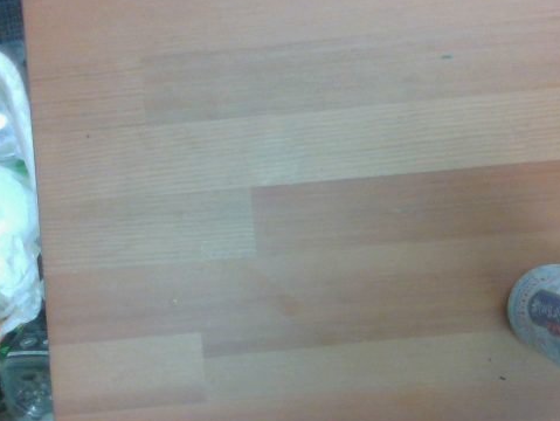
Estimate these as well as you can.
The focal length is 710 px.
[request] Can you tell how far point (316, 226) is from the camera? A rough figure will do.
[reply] Maybe 44 cm.
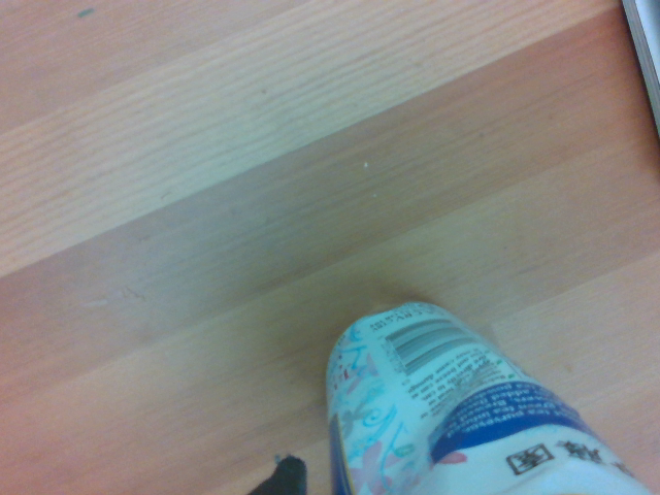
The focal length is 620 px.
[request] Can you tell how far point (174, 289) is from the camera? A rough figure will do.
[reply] Maybe 22 cm.
